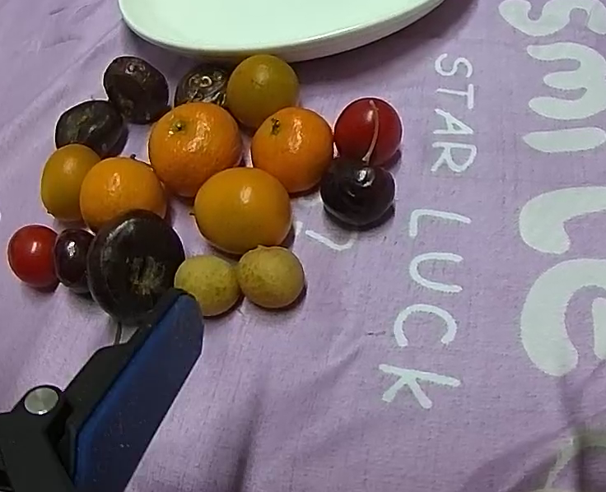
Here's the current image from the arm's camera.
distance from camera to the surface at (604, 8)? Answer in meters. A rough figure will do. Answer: Roughly 0.25 m.
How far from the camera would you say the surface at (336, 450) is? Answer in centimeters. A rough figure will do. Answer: 17 cm from the camera.
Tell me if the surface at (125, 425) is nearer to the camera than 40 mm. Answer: nope
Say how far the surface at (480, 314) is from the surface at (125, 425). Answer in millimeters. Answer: approx 139 mm
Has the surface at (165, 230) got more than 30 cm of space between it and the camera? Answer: nope
